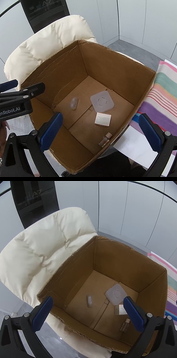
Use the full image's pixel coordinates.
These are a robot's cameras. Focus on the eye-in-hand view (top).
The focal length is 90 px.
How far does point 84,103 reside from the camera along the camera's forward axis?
40.6 centimetres

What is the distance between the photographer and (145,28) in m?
0.831

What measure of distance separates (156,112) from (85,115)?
28.8 centimetres

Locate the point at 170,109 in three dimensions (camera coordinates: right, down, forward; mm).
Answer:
(323, 89, 251)

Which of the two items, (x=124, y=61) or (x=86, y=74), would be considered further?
(x=86, y=74)

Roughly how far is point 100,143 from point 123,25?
1466mm

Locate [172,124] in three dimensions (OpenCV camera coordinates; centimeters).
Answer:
(31.5, 14.5, 21.9)

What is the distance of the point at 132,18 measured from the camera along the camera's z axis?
0.857 m

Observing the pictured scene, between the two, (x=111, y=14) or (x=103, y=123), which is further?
(x=111, y=14)

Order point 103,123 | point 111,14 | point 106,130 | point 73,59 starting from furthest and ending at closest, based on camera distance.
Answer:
1. point 111,14
2. point 73,59
3. point 106,130
4. point 103,123

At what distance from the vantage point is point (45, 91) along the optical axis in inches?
13.95

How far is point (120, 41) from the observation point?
129.2cm

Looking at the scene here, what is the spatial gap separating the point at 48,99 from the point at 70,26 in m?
0.373

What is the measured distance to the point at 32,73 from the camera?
0.874 feet

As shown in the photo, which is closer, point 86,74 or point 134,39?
point 86,74

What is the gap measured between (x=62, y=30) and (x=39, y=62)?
7.92 inches

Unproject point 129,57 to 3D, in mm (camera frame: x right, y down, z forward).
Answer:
(172, -131, 345)

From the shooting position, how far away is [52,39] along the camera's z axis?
0.399 metres

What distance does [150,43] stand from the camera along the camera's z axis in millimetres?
934

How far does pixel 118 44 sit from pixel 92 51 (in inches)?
46.74

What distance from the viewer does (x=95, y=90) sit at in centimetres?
43.2

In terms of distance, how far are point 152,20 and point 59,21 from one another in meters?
1.044

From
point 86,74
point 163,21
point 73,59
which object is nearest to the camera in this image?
point 73,59
